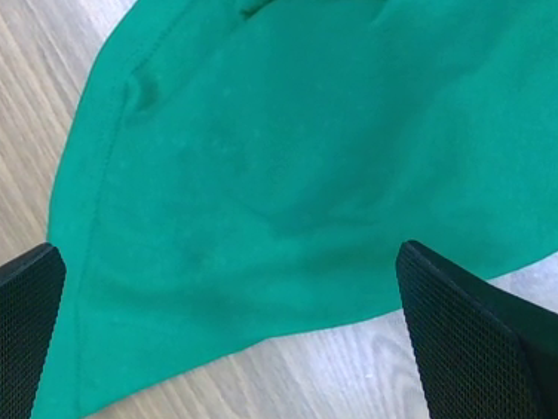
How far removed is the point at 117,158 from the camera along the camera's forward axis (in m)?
0.263

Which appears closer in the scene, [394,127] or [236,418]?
[394,127]

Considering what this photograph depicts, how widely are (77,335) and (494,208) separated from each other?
0.195 meters

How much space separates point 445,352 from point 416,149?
0.109m

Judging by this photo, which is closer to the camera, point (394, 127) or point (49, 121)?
point (394, 127)

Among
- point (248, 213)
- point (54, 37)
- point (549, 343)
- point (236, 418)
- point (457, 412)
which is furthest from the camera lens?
point (236, 418)

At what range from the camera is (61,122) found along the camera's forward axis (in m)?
0.272

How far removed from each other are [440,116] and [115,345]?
0.585ft

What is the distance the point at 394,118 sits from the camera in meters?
0.205

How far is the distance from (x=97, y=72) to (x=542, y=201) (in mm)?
191

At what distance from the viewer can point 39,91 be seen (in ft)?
0.889

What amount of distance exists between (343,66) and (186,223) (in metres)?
0.102

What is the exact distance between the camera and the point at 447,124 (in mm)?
204

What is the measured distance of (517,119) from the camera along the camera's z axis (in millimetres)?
196

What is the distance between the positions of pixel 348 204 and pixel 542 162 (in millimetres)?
70

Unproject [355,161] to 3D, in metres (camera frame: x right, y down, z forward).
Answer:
(0.028, -0.018, 0.218)

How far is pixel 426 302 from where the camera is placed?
13.0 centimetres

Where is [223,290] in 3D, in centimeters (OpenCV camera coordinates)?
(-2.5, 3.6, 26.2)

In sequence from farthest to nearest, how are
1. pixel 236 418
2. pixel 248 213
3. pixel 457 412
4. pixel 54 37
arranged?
pixel 236 418 > pixel 54 37 > pixel 248 213 > pixel 457 412

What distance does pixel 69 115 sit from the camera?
0.270 m

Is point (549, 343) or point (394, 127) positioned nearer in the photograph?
point (549, 343)

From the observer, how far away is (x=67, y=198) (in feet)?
0.905

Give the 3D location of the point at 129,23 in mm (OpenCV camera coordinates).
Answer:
(-66, -83, 253)
